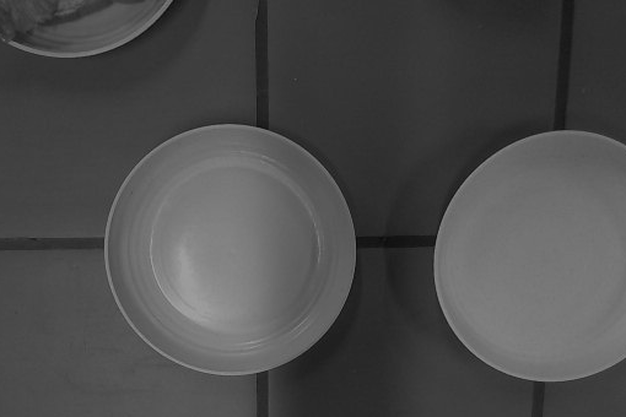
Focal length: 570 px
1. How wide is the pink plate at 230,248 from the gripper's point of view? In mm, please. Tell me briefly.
Something like 202 millimetres.
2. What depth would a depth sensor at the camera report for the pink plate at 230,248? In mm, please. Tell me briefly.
478 millimetres.
